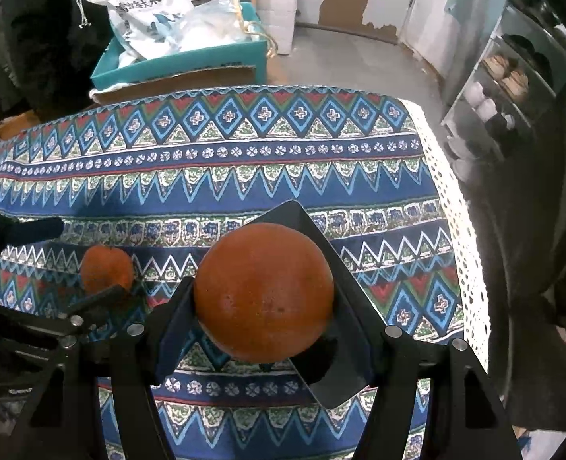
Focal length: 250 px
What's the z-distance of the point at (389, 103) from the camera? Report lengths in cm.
Approximately 23.5 centimeters.
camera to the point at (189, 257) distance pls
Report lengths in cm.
Depth: 18.9 centimeters.
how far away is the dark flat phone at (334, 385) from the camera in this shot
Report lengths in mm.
Close to 147 millimeters.
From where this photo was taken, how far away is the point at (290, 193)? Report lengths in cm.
The depth is 21.6 centimeters.
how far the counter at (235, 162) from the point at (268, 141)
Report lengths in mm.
Estimated: 39 millimeters.
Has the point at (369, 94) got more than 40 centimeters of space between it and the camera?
nope
